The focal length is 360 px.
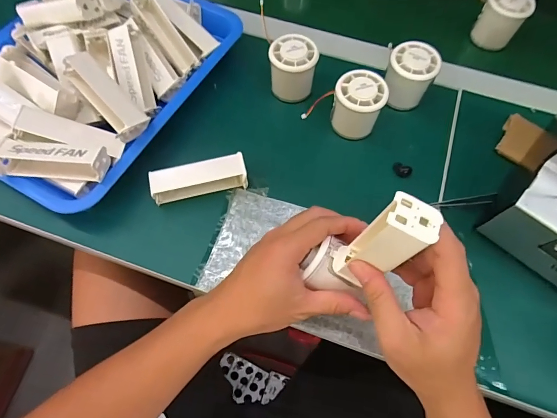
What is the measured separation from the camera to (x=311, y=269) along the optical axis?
0.998 feet

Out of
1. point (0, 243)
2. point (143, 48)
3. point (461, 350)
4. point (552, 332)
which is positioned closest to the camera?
point (461, 350)

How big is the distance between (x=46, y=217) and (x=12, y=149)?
7.6 cm

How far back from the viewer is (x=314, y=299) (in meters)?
0.300

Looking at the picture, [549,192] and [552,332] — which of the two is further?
[552,332]

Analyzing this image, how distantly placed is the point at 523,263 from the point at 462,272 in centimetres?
19.3

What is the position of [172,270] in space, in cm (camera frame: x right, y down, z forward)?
(-11.8, 6.8, 39.7)

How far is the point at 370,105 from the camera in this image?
0.387 m

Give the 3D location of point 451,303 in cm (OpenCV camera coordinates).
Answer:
(11.2, 6.1, 23.2)

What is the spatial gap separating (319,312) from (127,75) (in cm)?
33.5

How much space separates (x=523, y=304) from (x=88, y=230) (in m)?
0.470

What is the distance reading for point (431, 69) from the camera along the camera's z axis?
0.408m

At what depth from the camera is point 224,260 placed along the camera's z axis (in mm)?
376

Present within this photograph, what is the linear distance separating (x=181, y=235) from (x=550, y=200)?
0.362m

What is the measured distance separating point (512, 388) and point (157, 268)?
0.390 meters

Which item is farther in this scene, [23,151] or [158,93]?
[158,93]

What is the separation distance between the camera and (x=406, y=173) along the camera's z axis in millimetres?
411

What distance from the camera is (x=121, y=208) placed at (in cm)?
40.0

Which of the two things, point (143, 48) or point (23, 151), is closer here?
point (23, 151)

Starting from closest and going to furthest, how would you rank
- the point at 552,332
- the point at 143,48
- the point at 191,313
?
the point at 191,313 → the point at 552,332 → the point at 143,48

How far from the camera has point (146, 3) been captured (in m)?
0.431

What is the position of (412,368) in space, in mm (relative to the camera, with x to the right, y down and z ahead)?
(93, 111, 248)

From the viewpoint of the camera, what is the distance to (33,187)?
374mm
